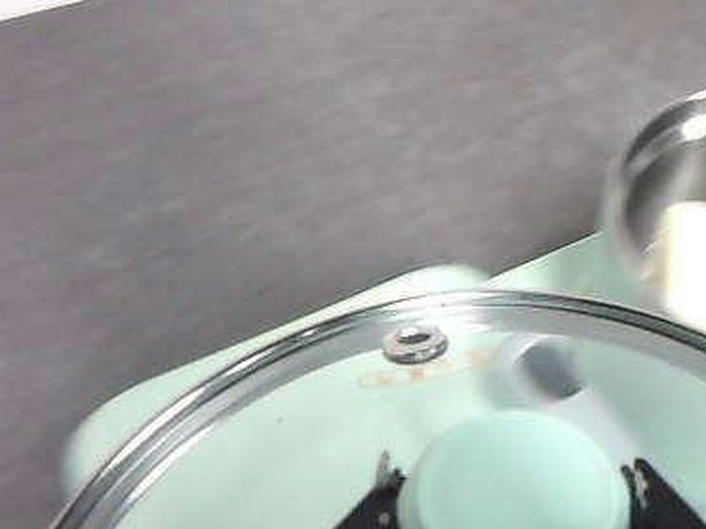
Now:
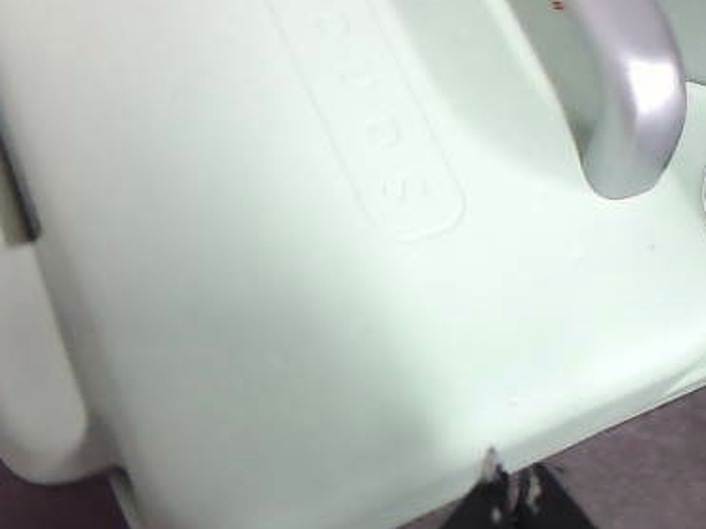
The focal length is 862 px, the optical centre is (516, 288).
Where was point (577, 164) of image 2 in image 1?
out of view
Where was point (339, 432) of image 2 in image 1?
out of view
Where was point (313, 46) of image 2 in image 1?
out of view
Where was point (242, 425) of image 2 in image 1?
out of view
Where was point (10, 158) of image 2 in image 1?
out of view
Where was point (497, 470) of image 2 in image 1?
on the gripper
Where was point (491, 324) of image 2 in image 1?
out of view
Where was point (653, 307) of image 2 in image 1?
out of view
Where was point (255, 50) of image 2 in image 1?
out of view
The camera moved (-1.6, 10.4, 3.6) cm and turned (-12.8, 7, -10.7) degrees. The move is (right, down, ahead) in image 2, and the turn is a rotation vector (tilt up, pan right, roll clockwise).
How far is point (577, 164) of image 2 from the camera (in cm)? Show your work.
In image 1: out of view, so can't triangulate
Estimated depth ≈ 24.1 cm
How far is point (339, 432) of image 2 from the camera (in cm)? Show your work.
In image 1: out of view, so can't triangulate
Estimated depth ≈ 19.4 cm
